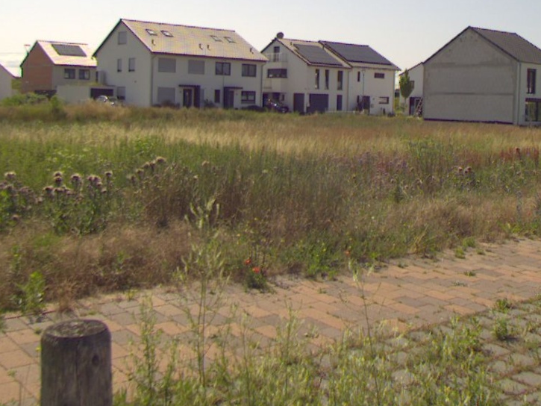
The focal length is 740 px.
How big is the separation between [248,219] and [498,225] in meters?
2.90

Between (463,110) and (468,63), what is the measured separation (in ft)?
15.5

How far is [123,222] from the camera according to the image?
697cm

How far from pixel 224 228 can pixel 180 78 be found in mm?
69205

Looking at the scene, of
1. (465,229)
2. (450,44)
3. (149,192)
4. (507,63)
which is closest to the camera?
(149,192)

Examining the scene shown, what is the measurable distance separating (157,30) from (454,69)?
1236 inches

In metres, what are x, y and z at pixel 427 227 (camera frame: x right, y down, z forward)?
(1.58, 0.23, 7.43)

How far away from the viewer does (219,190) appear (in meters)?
7.66

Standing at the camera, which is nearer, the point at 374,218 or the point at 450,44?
the point at 374,218

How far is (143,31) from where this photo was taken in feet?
248

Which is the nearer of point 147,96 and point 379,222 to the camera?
point 379,222

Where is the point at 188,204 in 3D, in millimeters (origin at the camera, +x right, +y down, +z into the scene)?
(-830, 7, 7649)

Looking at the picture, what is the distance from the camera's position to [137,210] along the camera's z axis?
23.9ft

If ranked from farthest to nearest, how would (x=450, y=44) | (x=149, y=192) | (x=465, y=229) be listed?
(x=450, y=44) > (x=465, y=229) > (x=149, y=192)

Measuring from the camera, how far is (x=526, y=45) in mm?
73595

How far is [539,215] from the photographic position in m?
8.40

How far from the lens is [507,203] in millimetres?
9417

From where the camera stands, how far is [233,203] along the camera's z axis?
316 inches

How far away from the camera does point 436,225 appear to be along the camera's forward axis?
7.35m

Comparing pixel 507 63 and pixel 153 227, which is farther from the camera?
pixel 507 63

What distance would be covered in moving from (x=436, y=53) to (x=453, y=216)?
2859 inches

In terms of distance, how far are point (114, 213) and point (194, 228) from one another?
0.77 m

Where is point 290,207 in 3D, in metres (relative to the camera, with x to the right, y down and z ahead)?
(0.20, 0.03, 7.20)
